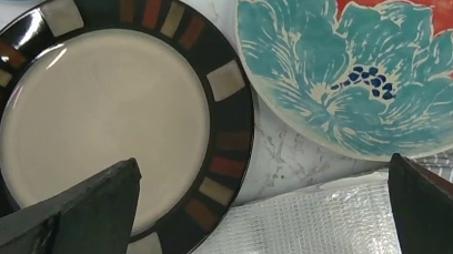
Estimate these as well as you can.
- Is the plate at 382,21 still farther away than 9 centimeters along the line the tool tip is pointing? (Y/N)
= Y.
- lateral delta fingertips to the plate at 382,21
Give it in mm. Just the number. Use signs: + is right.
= 93
